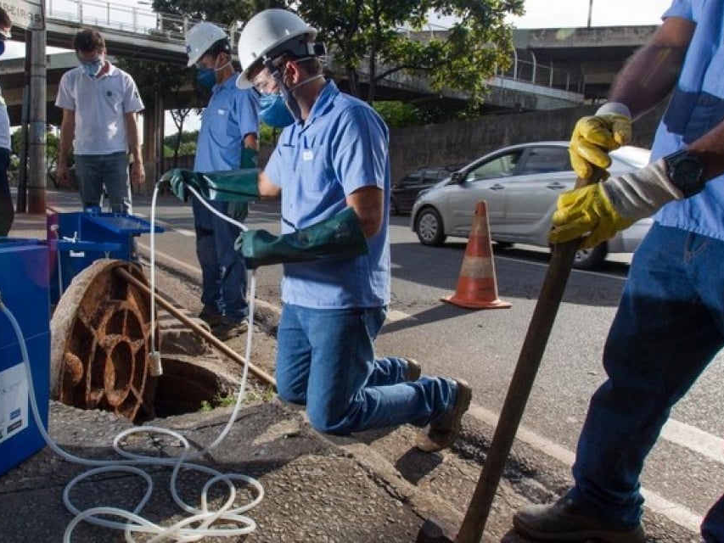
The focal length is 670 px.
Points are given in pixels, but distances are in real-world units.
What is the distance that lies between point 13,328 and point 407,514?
1420mm

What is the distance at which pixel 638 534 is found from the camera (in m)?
2.17

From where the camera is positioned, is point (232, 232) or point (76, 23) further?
point (76, 23)

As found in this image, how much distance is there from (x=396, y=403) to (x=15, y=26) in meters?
9.50

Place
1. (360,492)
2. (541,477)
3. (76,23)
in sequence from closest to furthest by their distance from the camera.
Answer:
(360,492) < (541,477) < (76,23)

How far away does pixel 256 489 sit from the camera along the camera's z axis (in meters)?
2.29

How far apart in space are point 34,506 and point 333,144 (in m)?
1.52

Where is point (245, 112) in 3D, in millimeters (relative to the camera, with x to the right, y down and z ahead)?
(-803, -1098, 4620)

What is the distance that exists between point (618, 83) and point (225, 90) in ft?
10.4

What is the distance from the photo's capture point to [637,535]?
2.17m

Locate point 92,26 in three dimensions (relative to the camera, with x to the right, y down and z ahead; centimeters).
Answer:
(-1150, -1047, 2837)

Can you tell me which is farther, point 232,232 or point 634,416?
point 232,232

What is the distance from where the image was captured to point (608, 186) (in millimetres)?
1735

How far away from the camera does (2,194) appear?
16.5 ft

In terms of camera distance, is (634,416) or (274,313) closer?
(634,416)

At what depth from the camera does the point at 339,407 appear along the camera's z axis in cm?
237

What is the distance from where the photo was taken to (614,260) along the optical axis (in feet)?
28.8

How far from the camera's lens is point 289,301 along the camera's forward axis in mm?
2550

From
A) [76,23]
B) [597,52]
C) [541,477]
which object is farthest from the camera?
[597,52]

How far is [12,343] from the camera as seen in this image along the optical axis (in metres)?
2.14

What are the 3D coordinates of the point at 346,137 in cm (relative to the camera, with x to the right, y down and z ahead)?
(-5, -46, 230)

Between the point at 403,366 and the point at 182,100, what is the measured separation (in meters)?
41.4

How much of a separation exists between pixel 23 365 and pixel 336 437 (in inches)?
48.9
